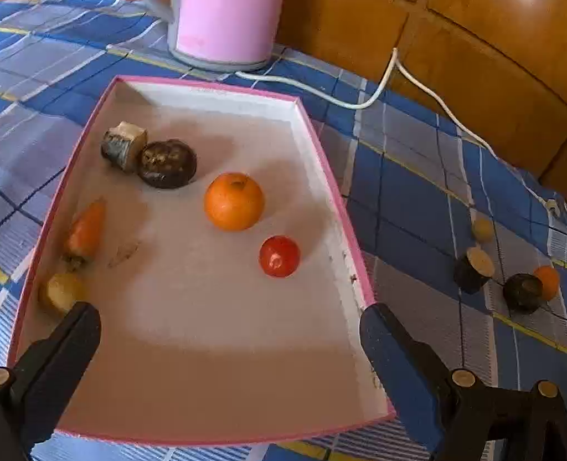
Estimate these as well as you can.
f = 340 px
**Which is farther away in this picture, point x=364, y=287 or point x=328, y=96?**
point x=328, y=96

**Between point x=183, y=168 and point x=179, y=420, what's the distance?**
162 mm

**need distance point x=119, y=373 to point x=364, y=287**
144 mm

